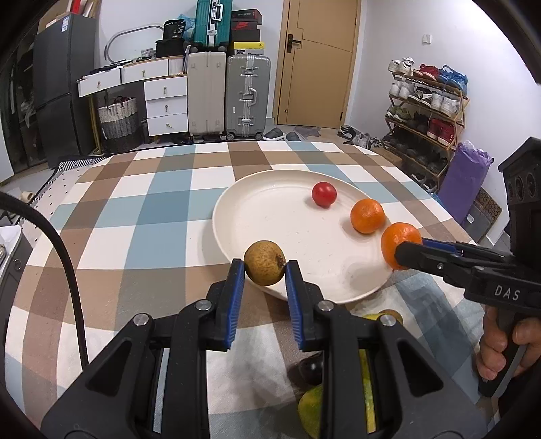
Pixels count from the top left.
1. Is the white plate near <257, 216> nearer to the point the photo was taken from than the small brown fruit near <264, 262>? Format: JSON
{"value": false}
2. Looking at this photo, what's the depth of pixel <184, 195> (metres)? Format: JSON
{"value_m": 0.300}
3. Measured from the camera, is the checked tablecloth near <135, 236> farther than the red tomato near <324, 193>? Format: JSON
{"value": false}
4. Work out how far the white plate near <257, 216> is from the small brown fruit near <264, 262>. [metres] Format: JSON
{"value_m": 0.150}
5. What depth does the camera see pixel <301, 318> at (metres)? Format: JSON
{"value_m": 0.070}
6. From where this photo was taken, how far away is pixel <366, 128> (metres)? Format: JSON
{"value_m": 2.191}
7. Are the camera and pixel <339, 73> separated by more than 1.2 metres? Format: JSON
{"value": true}
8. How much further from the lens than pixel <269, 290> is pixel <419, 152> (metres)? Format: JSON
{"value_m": 1.243}
